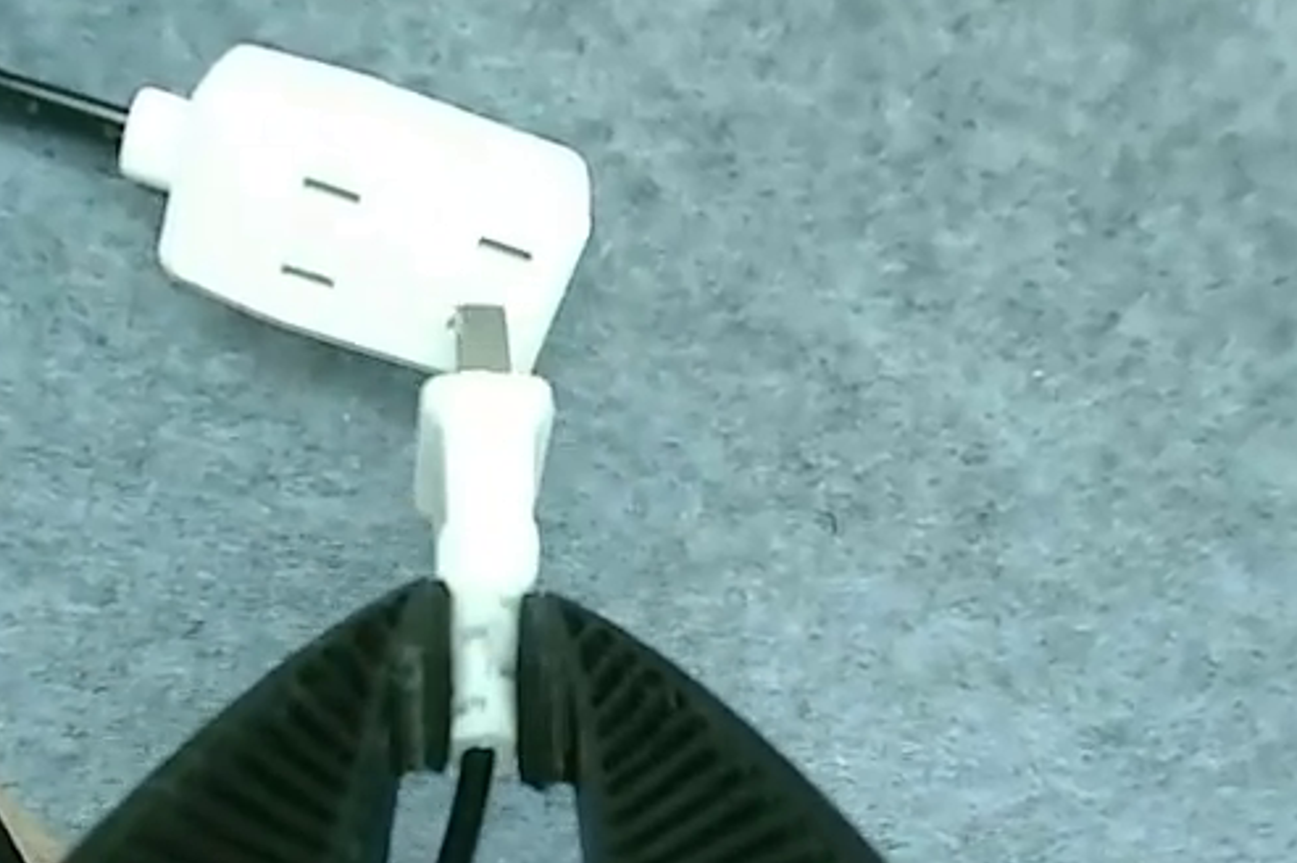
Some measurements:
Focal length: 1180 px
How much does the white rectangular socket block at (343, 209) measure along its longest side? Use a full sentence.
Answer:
The true length of the white rectangular socket block at (343, 209), not its pixel size, is 55 millimetres.
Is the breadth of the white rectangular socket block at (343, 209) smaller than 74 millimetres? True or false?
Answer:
True
